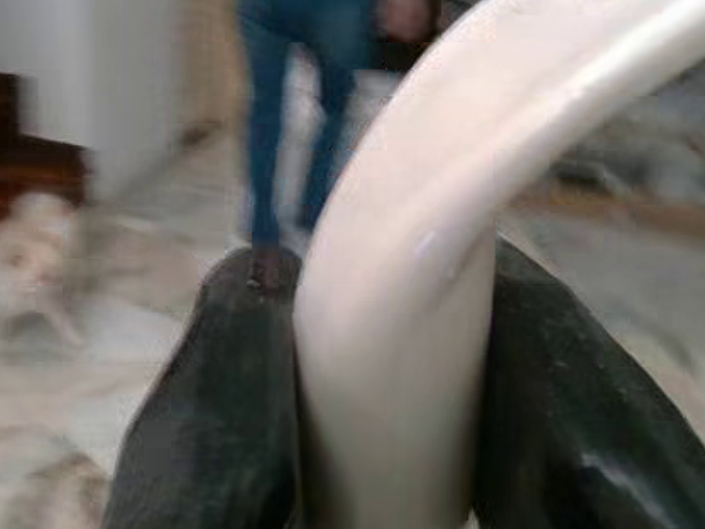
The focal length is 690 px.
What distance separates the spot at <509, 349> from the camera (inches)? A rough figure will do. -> 3 inches
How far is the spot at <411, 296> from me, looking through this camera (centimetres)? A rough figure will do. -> 6 centimetres
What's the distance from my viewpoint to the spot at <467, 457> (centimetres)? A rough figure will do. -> 7 centimetres
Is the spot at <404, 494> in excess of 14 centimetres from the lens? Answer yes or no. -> no
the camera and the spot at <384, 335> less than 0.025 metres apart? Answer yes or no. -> no
